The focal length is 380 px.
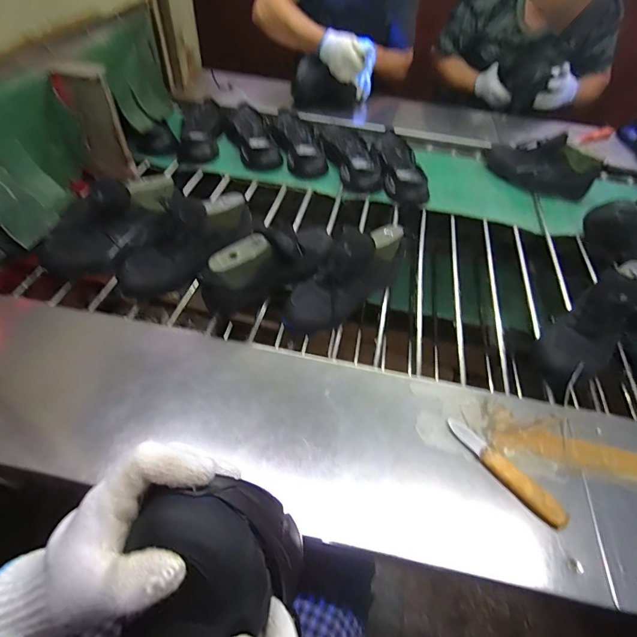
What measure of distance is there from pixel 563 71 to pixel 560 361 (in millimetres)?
1003

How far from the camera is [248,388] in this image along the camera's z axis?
536mm

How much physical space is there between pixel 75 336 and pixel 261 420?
345 millimetres

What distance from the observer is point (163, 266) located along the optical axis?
638 millimetres

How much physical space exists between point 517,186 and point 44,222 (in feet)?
3.423

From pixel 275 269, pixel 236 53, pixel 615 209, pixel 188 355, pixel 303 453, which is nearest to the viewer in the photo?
pixel 303 453

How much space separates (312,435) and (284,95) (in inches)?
45.30

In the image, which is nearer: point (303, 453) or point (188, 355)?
point (303, 453)

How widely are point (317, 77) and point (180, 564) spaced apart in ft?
3.952

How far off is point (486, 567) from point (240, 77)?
55.04 inches

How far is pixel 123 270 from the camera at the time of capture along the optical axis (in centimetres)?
63.0

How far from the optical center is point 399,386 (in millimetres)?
546

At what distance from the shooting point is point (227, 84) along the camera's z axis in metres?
1.158

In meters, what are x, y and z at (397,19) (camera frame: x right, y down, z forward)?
(0.256, -0.962, 1.216)

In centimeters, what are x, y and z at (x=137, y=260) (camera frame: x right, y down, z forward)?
(-30.9, -10.0, 64.5)

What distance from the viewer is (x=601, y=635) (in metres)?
0.860

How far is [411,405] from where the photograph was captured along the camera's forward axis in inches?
20.80

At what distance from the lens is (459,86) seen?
54.11 inches

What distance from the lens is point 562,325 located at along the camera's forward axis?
2.030 feet

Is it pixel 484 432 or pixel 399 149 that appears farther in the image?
pixel 399 149

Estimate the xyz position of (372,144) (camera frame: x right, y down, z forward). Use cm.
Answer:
(14.9, -47.5, 103.5)

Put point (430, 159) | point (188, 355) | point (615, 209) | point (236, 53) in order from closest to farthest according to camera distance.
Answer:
1. point (188, 355)
2. point (615, 209)
3. point (430, 159)
4. point (236, 53)

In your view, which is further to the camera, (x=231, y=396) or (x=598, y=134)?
(x=598, y=134)
